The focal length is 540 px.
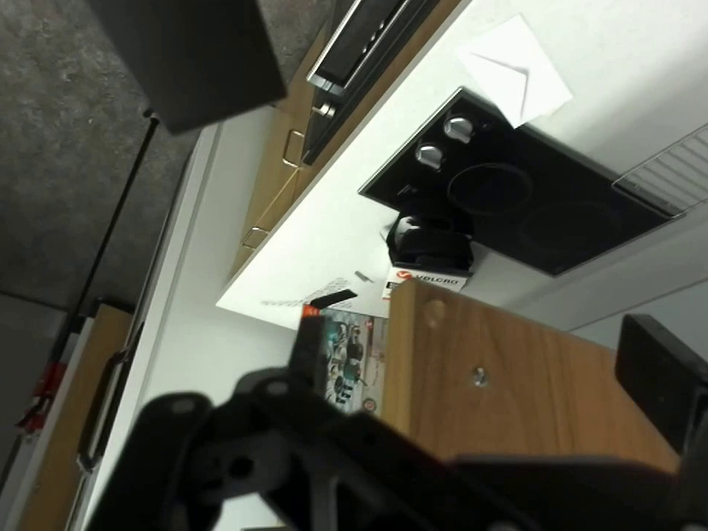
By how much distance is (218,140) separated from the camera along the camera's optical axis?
1.948 meters

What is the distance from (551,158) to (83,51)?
6.433ft

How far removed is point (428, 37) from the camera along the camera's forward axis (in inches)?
29.52

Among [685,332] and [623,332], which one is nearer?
[623,332]

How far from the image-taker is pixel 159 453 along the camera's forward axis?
9.6 cm

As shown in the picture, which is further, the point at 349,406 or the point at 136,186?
the point at 136,186

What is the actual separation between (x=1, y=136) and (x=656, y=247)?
9.264 feet

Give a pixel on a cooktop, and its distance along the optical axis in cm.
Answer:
(494, 185), 92.9 cm

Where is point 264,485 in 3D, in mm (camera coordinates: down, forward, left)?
(47, 117, 19)

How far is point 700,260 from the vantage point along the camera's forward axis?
38.86 inches

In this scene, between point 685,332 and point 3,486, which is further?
point 3,486

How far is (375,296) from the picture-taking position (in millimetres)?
1365

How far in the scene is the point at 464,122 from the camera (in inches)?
31.92

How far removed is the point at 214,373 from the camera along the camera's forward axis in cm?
151.8

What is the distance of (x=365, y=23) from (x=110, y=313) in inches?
138.81

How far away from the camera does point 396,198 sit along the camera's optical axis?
998 millimetres

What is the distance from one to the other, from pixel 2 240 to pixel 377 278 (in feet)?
10.468

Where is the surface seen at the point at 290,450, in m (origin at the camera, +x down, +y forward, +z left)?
(0.036, 0.105, 0.012)
